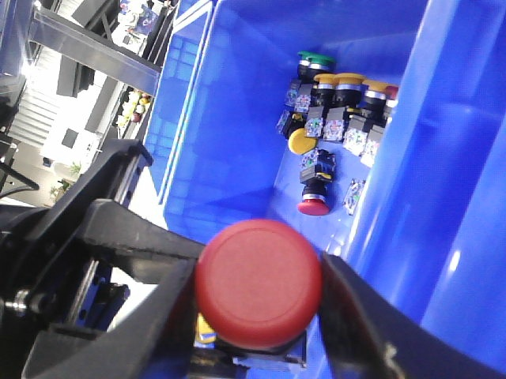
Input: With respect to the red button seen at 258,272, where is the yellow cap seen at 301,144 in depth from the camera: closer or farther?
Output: Farther
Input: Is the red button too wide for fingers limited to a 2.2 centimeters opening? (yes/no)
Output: Yes
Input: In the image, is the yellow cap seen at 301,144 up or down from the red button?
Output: Up
